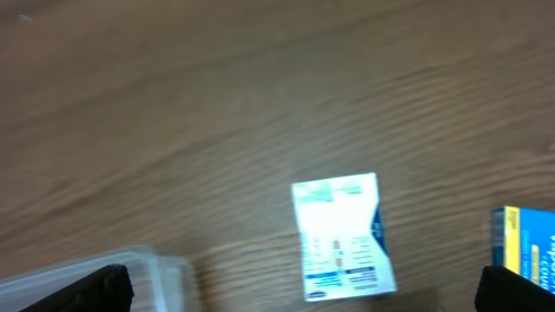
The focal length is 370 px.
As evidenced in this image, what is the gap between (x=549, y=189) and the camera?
34.9 cm

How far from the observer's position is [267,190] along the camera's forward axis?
0.39m

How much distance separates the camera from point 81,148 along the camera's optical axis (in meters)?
0.44

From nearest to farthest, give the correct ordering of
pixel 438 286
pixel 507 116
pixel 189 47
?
pixel 438 286 < pixel 507 116 < pixel 189 47

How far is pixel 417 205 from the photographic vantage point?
0.37 meters

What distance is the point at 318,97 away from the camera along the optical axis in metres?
0.41

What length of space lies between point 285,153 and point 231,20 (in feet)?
0.60

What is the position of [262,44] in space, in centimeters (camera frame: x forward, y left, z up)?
(43.8, 1.7, 13.4)

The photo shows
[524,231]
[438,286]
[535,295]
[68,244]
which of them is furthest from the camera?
[68,244]

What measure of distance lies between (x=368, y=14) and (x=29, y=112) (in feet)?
1.41

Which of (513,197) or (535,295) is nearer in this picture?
(535,295)

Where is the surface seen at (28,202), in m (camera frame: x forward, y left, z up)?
(0.433, 0.284, -0.053)

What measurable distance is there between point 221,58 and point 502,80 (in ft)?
1.05

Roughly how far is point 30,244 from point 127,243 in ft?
0.37

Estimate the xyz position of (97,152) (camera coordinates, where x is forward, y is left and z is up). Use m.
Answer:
(0.436, 0.209, 0.004)

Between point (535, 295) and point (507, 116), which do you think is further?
point (507, 116)

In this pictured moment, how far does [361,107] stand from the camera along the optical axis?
400mm

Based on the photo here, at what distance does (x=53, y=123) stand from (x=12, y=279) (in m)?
0.18

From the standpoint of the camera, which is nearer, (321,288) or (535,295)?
(535,295)

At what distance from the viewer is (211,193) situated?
403 millimetres

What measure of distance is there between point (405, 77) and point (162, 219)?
1.019 feet

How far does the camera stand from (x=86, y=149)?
0.44 metres

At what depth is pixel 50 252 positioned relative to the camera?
1.358 ft
